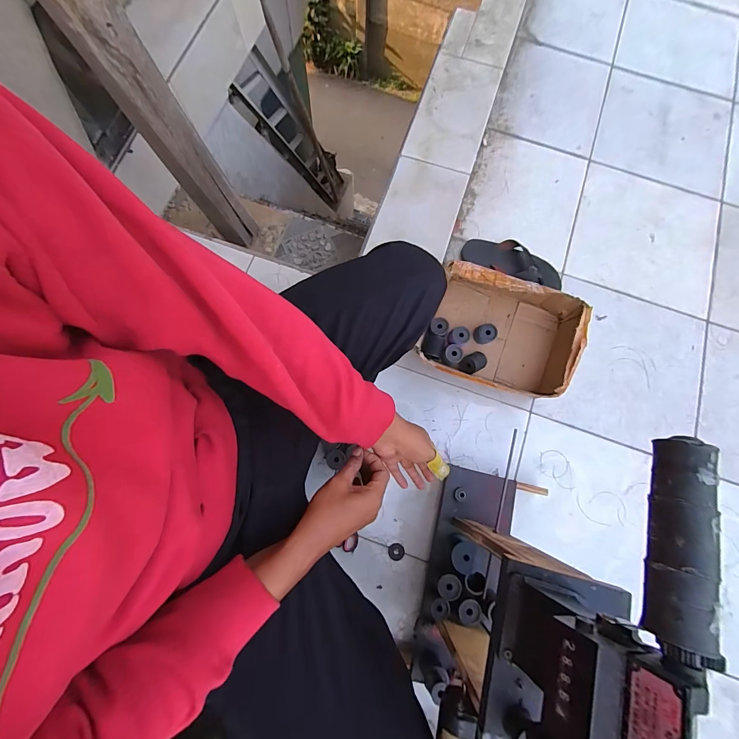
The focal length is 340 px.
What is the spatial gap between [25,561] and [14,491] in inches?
2.40

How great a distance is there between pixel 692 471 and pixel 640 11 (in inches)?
70.29

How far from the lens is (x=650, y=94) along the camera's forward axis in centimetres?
111.4

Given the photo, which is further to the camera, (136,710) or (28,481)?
(136,710)

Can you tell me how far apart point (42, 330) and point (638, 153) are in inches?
58.39

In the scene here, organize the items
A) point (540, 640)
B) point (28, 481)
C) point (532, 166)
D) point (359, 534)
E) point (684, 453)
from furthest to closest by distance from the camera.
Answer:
point (532, 166)
point (359, 534)
point (540, 640)
point (684, 453)
point (28, 481)

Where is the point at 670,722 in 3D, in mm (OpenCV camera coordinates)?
(198, 232, 225)

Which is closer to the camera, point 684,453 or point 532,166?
point 684,453

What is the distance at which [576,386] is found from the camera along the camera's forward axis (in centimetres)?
86.3

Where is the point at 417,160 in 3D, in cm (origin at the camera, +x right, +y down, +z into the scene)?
(13.3, -57.9, 95.0)

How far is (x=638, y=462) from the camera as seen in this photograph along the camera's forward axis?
811 mm

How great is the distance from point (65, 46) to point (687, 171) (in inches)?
63.48

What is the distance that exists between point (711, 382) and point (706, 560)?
0.900 m

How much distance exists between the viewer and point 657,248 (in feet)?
3.181

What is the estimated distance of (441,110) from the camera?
39.98 inches

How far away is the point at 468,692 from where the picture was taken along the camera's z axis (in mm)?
456

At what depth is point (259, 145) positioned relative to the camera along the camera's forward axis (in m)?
1.515

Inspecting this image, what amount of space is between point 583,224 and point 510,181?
0.243 metres

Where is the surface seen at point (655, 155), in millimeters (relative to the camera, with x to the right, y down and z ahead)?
(882, -661, 1055)

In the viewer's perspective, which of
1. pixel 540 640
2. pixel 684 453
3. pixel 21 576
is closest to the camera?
pixel 21 576

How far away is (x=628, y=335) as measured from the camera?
0.904 metres

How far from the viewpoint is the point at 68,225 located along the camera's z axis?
177mm

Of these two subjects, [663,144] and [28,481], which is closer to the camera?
[28,481]
